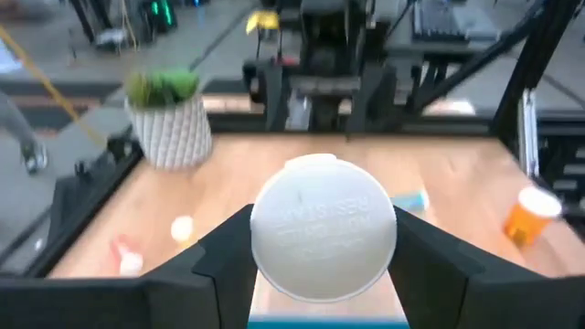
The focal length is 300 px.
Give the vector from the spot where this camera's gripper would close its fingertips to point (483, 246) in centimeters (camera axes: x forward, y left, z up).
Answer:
(29.4, -24.9, -9.0)

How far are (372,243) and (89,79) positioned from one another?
3.96 metres

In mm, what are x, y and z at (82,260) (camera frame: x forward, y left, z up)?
(409, 296, -130)

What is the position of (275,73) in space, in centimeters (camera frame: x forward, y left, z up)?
(29.4, 1.9, 9.3)

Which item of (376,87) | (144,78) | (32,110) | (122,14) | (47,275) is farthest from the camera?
(122,14)

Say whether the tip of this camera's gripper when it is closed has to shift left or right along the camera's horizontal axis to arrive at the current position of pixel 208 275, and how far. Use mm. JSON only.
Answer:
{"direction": "left", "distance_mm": 27}

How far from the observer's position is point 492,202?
0.47 metres

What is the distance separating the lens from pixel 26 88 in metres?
3.06

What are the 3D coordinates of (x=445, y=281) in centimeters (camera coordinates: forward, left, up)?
(6.6, -3.4, -2.6)

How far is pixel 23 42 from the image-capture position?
13.866 feet

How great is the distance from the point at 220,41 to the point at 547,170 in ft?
13.35

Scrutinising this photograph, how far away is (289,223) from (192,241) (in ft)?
1.17

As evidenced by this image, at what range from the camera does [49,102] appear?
9.109 feet

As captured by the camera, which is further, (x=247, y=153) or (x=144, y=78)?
(x=247, y=153)

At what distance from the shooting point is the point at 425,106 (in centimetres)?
58.2

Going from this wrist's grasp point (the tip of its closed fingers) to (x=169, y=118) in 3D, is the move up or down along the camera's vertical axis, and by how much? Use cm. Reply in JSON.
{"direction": "up", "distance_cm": 10.0}

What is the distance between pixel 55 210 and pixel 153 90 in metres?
0.67

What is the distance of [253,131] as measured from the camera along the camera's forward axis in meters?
0.64

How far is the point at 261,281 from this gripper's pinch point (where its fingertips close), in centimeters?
29.8

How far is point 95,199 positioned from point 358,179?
1.721ft

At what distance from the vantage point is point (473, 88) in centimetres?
228.7

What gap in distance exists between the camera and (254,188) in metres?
0.51

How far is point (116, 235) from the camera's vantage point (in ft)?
1.45

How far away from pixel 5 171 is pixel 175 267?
8.899ft

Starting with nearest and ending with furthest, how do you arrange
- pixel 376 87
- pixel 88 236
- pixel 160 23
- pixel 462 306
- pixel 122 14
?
pixel 462 306 → pixel 376 87 → pixel 88 236 → pixel 122 14 → pixel 160 23

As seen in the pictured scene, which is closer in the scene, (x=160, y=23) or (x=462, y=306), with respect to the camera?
(x=462, y=306)
